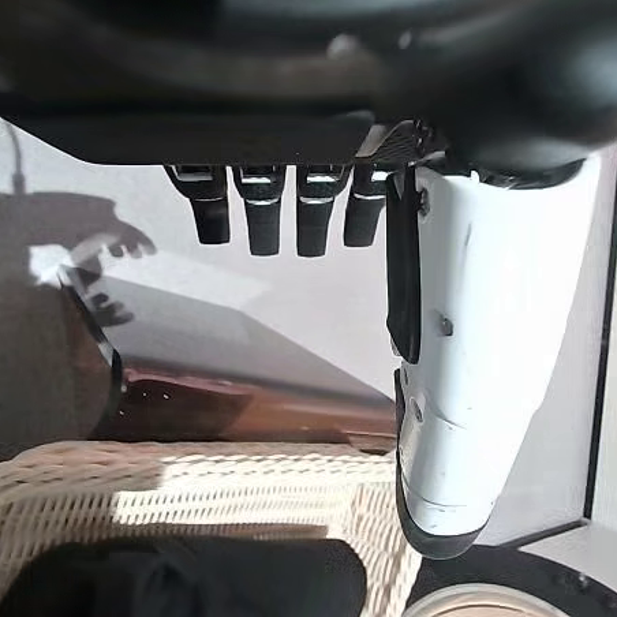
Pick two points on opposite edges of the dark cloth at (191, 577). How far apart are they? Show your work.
Physical size ≈ 22.9 cm
Opposite edges: (18, 577), (365, 577)
Size in pixels = 365 - 18 = 347 px
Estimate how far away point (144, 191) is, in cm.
59.7
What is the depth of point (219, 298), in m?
0.669
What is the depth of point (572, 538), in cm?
128.5
